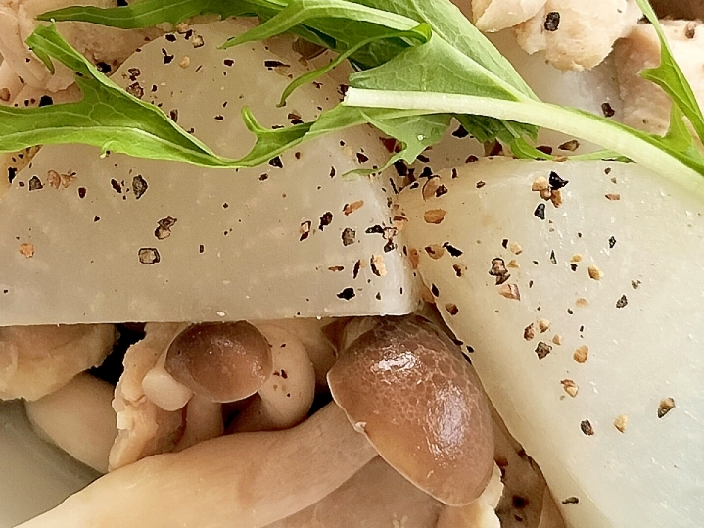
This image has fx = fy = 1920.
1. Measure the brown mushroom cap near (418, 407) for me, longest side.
0.021 meters
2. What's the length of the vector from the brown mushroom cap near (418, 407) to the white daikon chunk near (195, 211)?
0.031 meters
